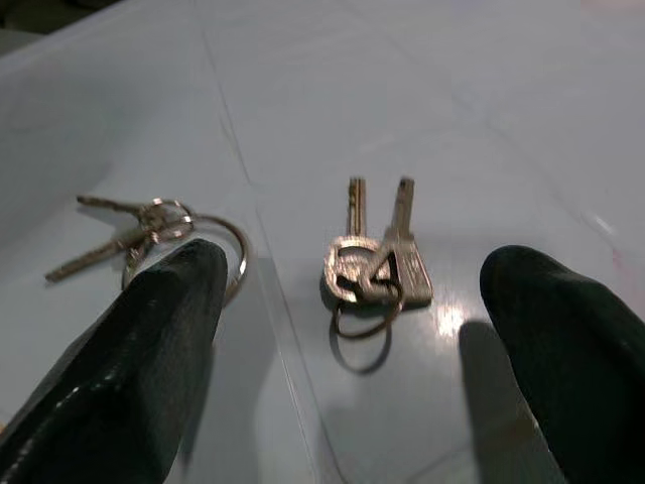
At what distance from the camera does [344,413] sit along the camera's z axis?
0.310 feet

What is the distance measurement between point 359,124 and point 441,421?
122 millimetres

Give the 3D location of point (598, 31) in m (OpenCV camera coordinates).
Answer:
(0.145, -0.108, 0.217)

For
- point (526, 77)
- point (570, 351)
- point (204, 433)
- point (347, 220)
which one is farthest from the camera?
point (526, 77)

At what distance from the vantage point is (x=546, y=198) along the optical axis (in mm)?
135

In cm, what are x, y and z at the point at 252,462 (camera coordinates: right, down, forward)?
(-1.5, 4.9, 8.8)

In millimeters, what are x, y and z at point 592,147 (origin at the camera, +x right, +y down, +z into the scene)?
(99, -33, 151)

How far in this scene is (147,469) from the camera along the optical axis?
6.1 cm

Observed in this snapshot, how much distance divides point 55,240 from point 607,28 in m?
0.278

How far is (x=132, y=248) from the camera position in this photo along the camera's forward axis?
5.19 inches

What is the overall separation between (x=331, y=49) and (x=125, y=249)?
159 mm

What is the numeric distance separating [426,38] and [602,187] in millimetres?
136

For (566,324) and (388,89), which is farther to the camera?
(388,89)

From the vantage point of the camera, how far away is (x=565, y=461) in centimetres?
7.0

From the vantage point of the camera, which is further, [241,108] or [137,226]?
[241,108]

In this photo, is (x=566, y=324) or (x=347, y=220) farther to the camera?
(x=347, y=220)

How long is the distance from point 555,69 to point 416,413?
0.179m

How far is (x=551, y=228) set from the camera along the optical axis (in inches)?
4.96

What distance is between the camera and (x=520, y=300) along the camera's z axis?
0.277ft

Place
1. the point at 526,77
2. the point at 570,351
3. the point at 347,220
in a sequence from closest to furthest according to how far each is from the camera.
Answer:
the point at 570,351 → the point at 347,220 → the point at 526,77

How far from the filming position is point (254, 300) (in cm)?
11.7

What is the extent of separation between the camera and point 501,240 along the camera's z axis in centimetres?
12.4

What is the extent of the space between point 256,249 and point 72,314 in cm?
5.6
